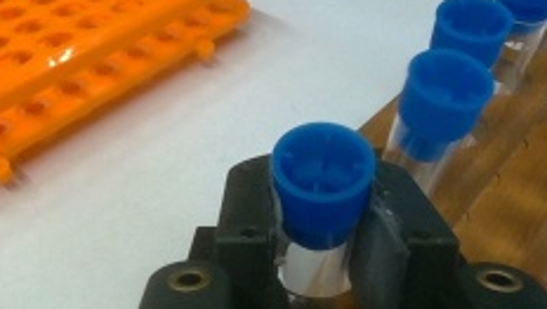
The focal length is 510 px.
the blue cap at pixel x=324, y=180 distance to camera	3.6 inches
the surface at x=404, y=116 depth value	3.4 inches
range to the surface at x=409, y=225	3.0 inches
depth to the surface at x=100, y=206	9.4 inches
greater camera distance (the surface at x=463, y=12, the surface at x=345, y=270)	the surface at x=463, y=12
